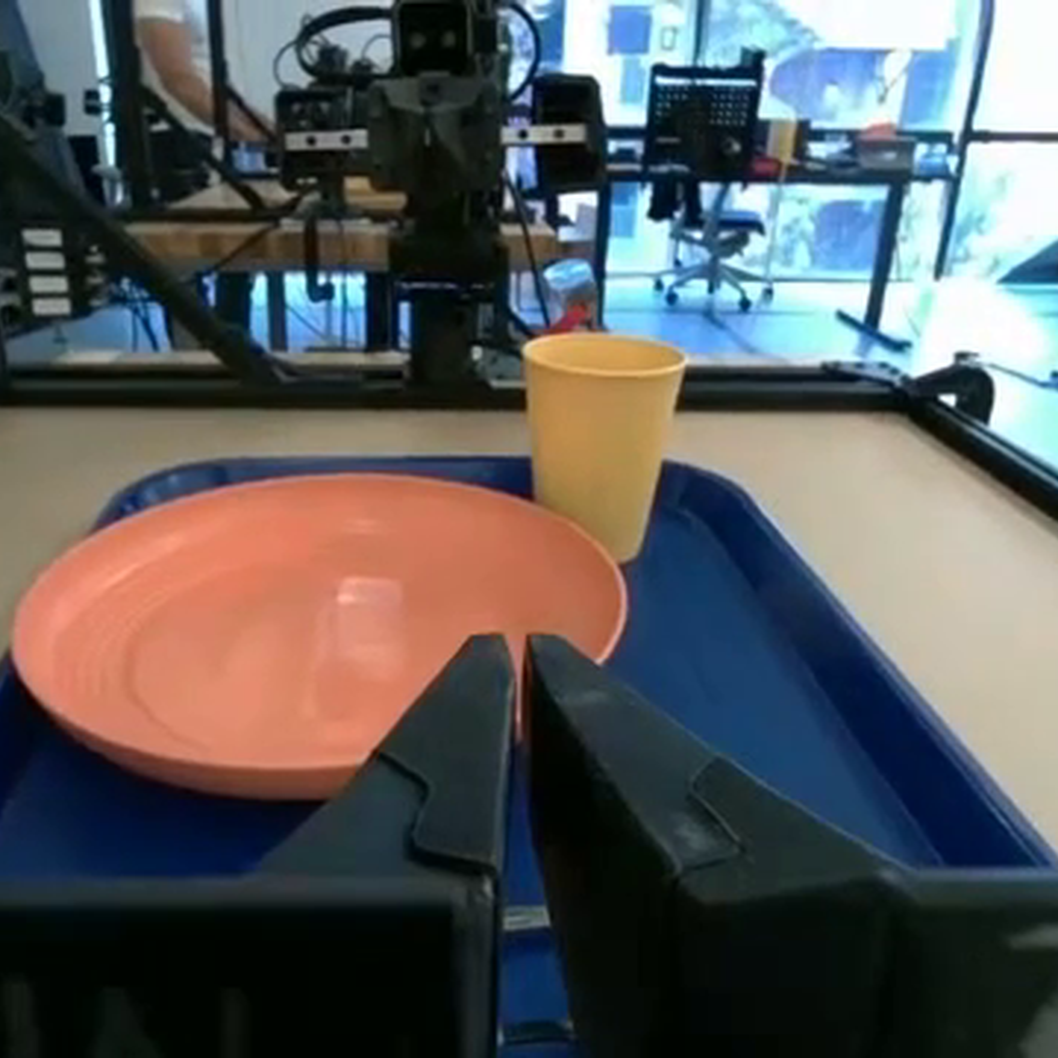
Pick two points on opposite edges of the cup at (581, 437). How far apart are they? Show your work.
Real size ~ 6.9 cm
Edge pixels: (530, 425), (661, 456)
Size in the image = sqrt((661 - 530)**2 + (456 - 425)**2) = 135 px
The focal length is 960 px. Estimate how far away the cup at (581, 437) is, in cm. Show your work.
Distance from the camera = focal length * real size / size in the image = 960 * 6.9 / 135 = 49.1 cm
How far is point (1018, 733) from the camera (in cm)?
39.2
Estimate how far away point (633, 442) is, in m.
0.482
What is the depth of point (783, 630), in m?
0.456
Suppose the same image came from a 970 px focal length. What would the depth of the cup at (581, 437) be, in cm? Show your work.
Distance from the camera = focal length * real size / size in the image = 970 * 6.9 / 135 = 49.6 cm
